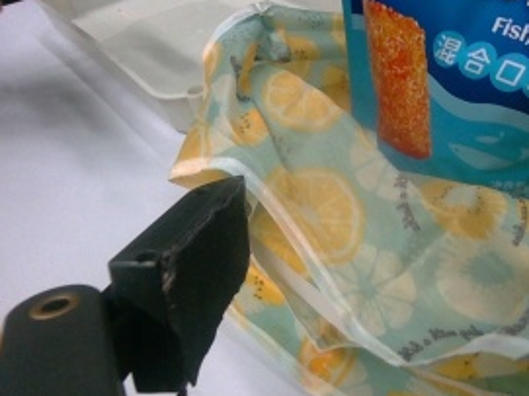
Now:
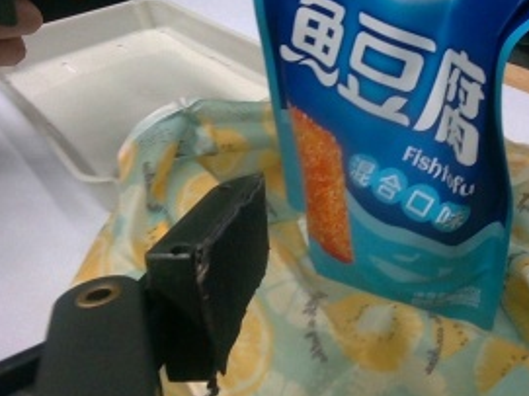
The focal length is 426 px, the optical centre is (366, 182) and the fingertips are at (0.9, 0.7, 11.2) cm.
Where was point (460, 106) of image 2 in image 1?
out of view
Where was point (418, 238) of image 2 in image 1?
[506, 113]
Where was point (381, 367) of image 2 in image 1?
[472, 234]
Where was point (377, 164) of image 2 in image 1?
[464, 40]
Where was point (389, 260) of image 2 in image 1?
[470, 145]
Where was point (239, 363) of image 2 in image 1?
[333, 236]
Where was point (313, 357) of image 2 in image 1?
[405, 227]
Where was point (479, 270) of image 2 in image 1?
out of view
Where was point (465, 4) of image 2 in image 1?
out of view
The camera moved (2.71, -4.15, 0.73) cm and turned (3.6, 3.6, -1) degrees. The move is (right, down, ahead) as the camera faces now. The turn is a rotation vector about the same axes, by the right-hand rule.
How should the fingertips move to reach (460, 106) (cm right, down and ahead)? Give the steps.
Same point in image 1: out of view, so can't triangulate
Estimated depth ≈ 14.7 cm
Right of the camera = (x - centre x) · depth / focal length = (460 - 366) · 14.7 / 426 = 3.2 cm
Down from the camera = (y - centre y) · depth / focal length = (106 - 182) · 14.7 / 426 = -2.6 cm
Offset = (right, down, depth) - fingertips = (3.2, -2.6, 14.7) - (0.9, 0.7, 11.2) = (2.3, -3.3, 3.5) cm
Between the fingers? no
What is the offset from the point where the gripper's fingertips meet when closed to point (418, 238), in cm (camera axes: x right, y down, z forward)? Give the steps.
Same point in image 1: (506, 113)
Lens distortion: small
Corrected for the turn = (506, 113) rotated by (-3.6, -3.6, 1) degrees = (477, 143)
Shift in y = 143 - 238 = -95 px
Pixels from centre = 143 - 182 = -39 px
Depth = (focal length · move down - pixels from centre · move ahead) / shift = (426 · (-4.15) - (-39) · 0.73) / (-95) = (-1767.9 - (-28.47)) / (-95) = -1739.43 / (-95) = 18.3 cm
Right of the camera = (x - centre x) · depth / focal length = (418 - 366) · 18.3 / 426 = 2.2 cm
Down from the camera = (y - centre y) · depth / focal length = (238 - 182) · 18.3 / 426 = 2.4 cm
Offset = (right, down, depth) - fingertips = (2.2, 2.4, 18.3) - (0.9, 0.7, 11.2) = (1.3, 1.7, 7.1) cm
Between the fingers? no
